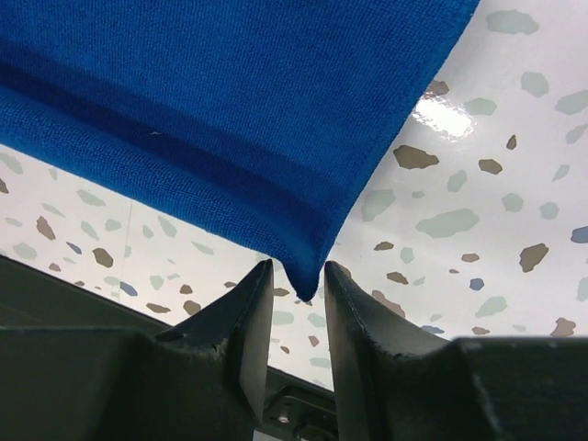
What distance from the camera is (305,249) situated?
0.159m

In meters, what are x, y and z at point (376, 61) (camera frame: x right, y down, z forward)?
(0.026, -0.057, 0.124)

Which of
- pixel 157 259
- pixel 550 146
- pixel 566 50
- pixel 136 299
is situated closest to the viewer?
pixel 566 50

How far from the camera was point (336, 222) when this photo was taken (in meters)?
0.162

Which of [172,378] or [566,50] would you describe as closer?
[172,378]

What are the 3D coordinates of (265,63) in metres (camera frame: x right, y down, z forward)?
(-0.013, -0.059, 0.130)

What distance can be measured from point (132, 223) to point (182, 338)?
16.9cm

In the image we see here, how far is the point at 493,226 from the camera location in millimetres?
171

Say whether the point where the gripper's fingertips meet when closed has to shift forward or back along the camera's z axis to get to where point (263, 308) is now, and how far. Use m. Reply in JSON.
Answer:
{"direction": "back", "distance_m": 0.044}

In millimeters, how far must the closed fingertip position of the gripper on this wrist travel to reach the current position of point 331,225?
27

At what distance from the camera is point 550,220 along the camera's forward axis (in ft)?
0.533

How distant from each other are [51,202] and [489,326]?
10.92 inches

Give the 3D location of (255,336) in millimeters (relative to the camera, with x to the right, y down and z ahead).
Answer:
(-12, 28, 92)

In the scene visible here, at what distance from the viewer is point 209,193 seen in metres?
0.151

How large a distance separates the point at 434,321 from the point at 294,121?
0.153 metres

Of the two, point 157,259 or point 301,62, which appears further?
point 157,259

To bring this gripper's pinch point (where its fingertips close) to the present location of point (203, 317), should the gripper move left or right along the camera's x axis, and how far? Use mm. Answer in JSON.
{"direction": "left", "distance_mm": 22}

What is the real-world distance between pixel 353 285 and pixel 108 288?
0.744ft

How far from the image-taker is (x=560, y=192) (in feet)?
0.502

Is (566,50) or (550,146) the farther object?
(550,146)

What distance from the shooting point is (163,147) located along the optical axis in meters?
0.155

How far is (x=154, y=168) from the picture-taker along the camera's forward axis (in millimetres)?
150

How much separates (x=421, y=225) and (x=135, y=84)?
14.2cm

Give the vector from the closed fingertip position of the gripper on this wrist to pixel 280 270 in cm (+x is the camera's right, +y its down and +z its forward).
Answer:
(-1.1, 0.9, 7.1)

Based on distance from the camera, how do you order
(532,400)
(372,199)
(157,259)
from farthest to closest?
(157,259)
(372,199)
(532,400)

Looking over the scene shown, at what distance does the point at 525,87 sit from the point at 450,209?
2.33 inches

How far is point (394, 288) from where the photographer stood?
211 millimetres
